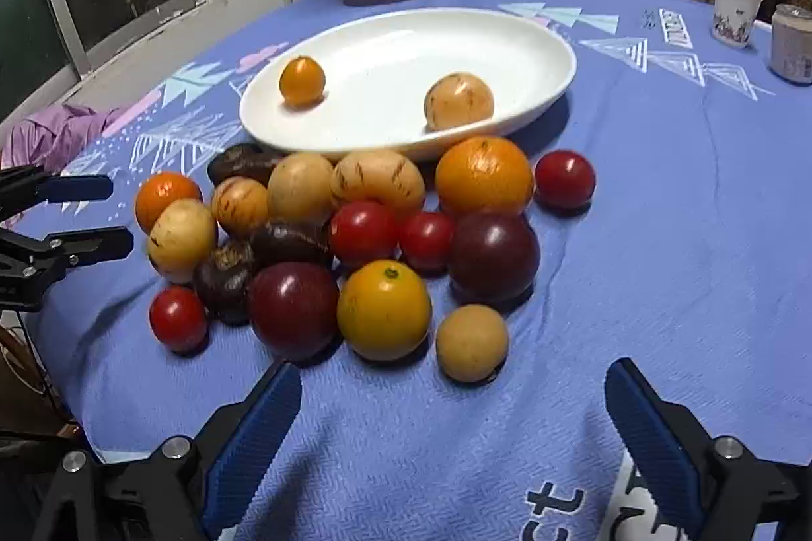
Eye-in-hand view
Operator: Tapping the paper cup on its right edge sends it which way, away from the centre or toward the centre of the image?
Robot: toward the centre
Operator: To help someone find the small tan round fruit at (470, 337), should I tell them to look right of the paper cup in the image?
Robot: no
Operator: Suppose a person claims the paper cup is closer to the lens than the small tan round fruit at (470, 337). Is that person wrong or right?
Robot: wrong
